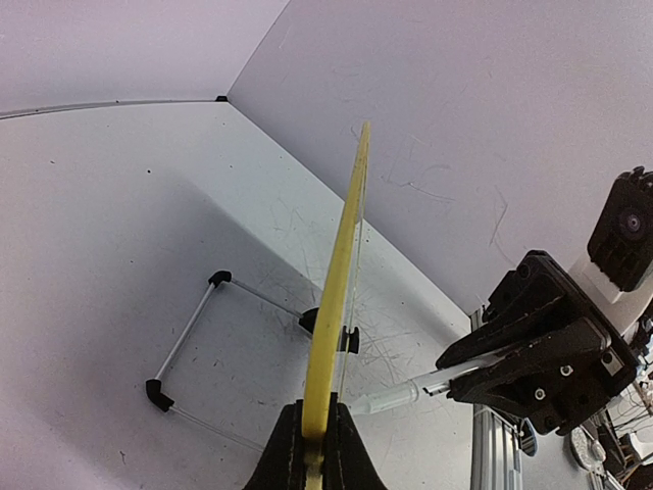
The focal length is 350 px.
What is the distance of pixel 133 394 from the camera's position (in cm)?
20.5

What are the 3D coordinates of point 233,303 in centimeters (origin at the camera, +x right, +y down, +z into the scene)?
(-8.3, 6.4, 33.0)

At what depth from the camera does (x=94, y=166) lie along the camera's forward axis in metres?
0.33

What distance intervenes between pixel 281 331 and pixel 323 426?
0.28 metres

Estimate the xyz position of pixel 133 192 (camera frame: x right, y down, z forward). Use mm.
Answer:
(-204, -51, 346)

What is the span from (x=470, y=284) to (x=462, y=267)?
0.04 meters

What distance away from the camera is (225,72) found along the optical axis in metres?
0.68

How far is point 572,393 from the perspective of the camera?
144 millimetres

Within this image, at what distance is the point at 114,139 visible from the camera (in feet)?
1.27

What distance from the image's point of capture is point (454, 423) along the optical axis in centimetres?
39.2

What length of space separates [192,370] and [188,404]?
0.03 m

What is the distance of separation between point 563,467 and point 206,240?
743mm

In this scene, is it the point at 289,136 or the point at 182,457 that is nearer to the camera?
the point at 182,457

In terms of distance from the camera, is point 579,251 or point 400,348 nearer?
point 400,348

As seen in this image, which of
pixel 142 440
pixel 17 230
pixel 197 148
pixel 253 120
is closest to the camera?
pixel 142 440

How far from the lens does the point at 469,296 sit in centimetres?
68.4

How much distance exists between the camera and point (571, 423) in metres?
0.14

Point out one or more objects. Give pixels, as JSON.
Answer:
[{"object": "wire stand", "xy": [156, 393]}]
